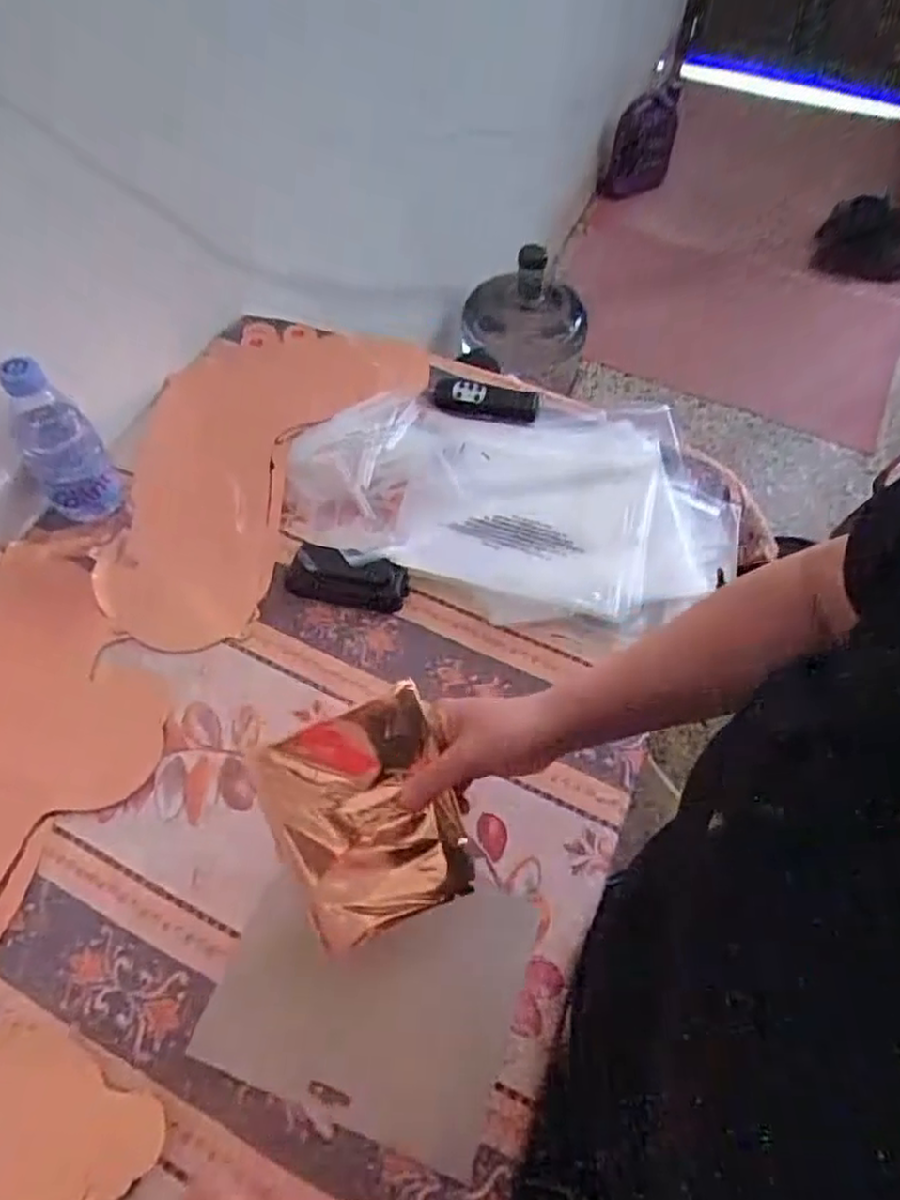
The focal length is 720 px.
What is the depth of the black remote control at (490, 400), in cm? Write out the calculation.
Edge pixels: (429, 391), (538, 413)
Physical size parallel to the image plane ≈ 12.5 cm
Size in the image = √((538 − 429)² + (413 − 391)²) = 111 px
Depth = focal length × physical size ÷ size in the image = 720 × 12.5 ÷ 111 = 81.1 cm
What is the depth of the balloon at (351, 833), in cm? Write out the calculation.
Edge pixels: (317, 720), (409, 918)
Physical size parallel to the image plane ≈ 14.2 cm
Size in the image = √((409 − 317)² + (918 − 720)²) = 218 px
Depth = focal length × physical size ÷ size in the image = 720 × 14.2 ÷ 218 = 46.9 cm
